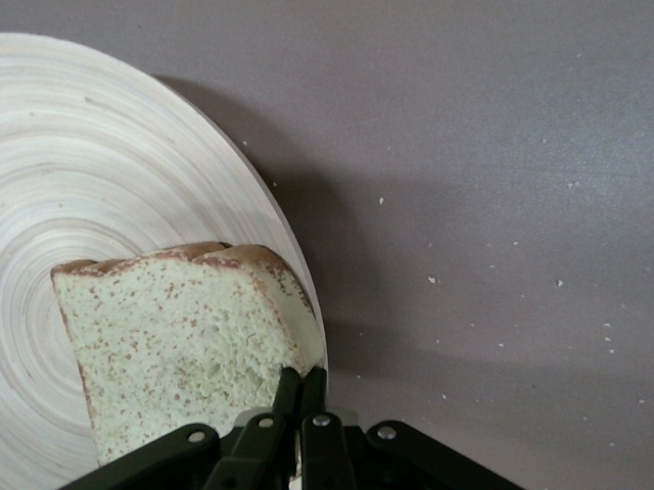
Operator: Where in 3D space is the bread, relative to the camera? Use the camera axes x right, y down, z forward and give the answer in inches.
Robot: (-2.4, 1.5, 6.5)
